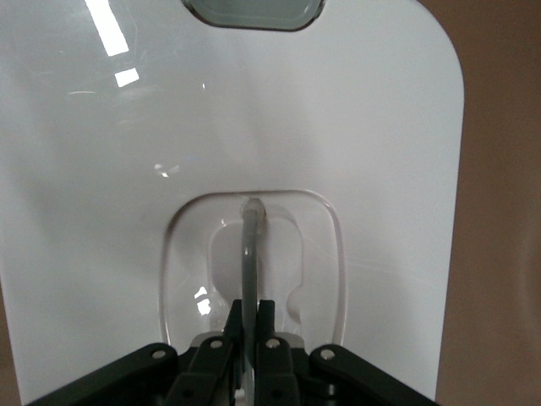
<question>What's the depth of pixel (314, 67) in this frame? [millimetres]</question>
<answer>149 millimetres.</answer>
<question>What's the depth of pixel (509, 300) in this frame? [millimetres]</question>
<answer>517 millimetres.</answer>
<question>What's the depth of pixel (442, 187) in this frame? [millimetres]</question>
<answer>170 millimetres.</answer>
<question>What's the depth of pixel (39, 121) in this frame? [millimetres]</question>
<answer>140 millimetres.</answer>
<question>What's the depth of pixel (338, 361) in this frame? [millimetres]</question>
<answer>106 millimetres.</answer>
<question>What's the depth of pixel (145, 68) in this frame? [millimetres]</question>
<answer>141 millimetres.</answer>
